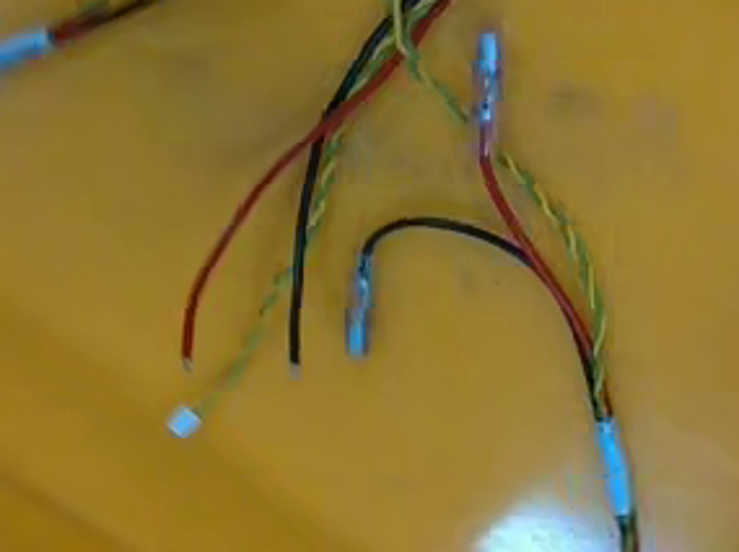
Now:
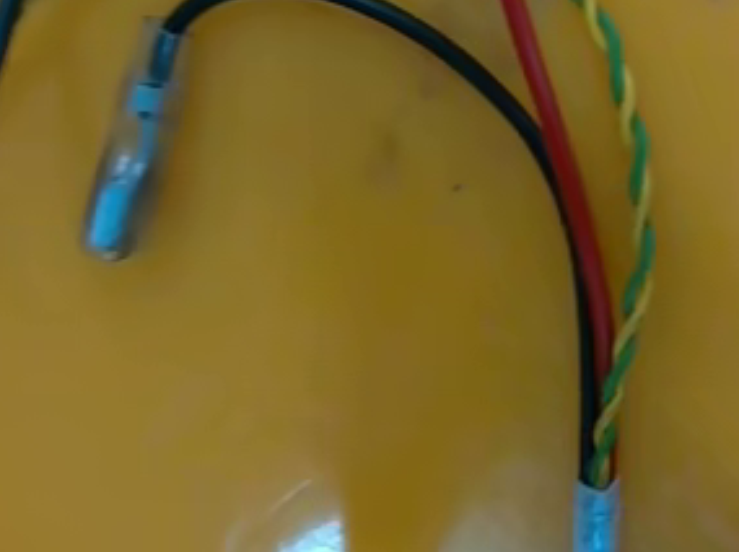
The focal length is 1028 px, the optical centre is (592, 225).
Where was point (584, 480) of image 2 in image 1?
[597, 419]
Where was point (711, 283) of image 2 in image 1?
[633, 314]
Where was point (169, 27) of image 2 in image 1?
[365, 251]
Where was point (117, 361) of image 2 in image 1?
[366, 401]
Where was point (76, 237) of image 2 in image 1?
[338, 348]
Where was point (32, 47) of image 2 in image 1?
[306, 269]
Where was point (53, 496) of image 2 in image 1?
[346, 473]
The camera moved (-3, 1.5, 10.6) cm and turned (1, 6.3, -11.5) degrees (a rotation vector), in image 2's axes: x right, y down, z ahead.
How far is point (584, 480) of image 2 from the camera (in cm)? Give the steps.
In image 1: (597, 419)
Lens distortion: small
With the camera's turn undone = (597, 419) rotated by (-1, -6.3, 11.5) degrees = (443, 425)
Shift in x = 443 - 584 = -141 px
Pixels from centre = 443 - 592 = -149 px
Depth = (focal length · move right - pixels from centre · move ahead) / shift = (1028 · (-3) - (-149) · 10.6) / (-141) = (-3084 - (-1579.4)) / (-141) = -1504.6 / (-141) = 10.7 cm
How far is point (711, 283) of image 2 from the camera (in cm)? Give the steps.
In image 1: (633, 314)
Lens distortion: small
With the camera's turn undone = (633, 314) rotated by (-1, -6.3, 11.5) degrees = (500, 327)
Shift in x = 500 - 711 = -211 px
Pixels from centre = 500 - 592 = -92 px
Depth = (focal length · move right - pixels from centre · move ahead) / shift = (1028 · (-3) - (-92) · 10.6) / (-211) = (-3084 - (-975.2)) / (-211) = -2108.8 / (-211) = 10.0 cm
